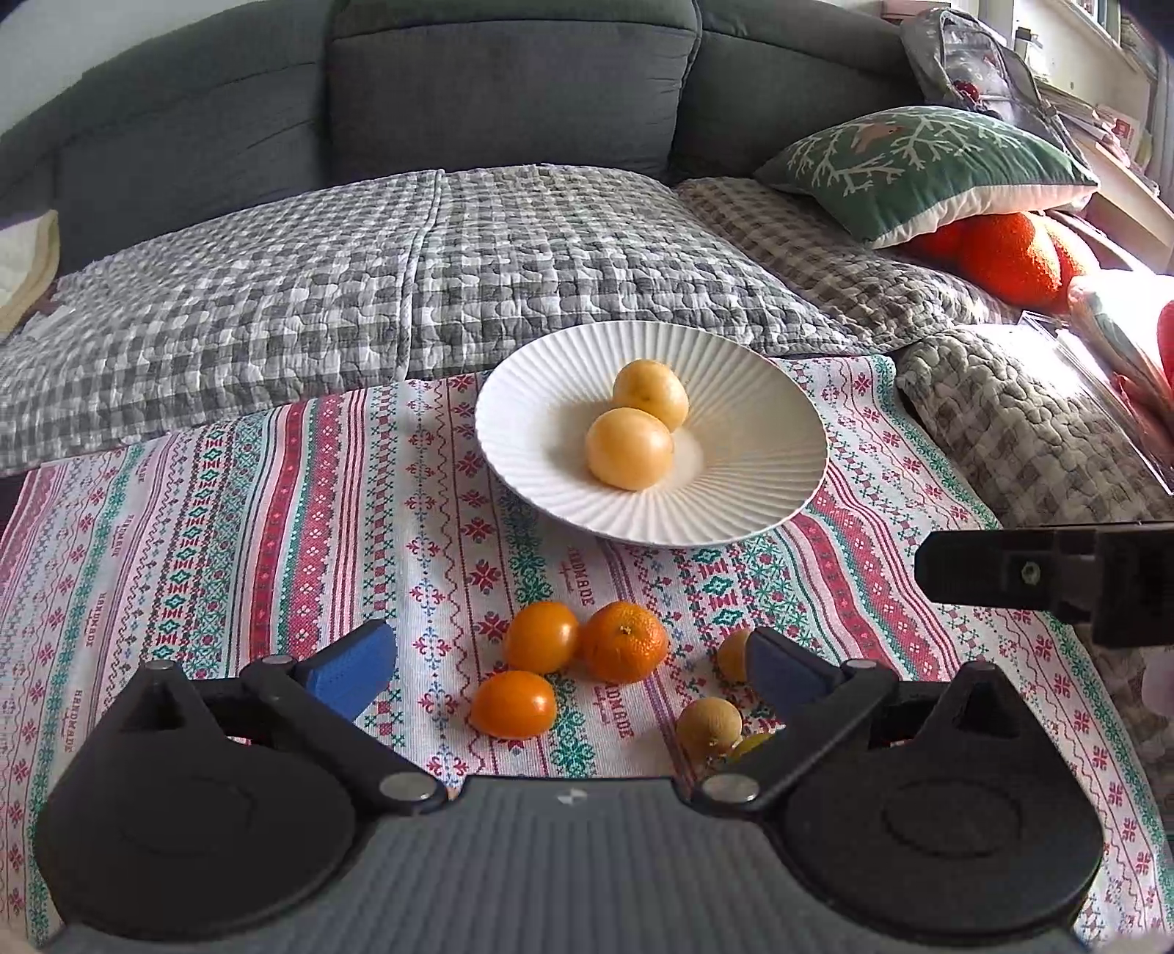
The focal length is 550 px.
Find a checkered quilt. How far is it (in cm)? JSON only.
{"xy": [367, 279], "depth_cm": 38.9}
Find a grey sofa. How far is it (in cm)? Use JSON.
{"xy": [514, 81], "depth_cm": 62.8}
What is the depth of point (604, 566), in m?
0.279
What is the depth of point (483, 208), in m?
0.581
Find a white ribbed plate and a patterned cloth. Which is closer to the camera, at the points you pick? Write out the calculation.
White ribbed plate: pixel (771, 412), depth ~ 33.6 cm
Patterned cloth: pixel (221, 529), depth ~ 29.0 cm
Compare the depths: 29.0 < 33.6
Answer: patterned cloth
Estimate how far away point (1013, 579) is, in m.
0.094
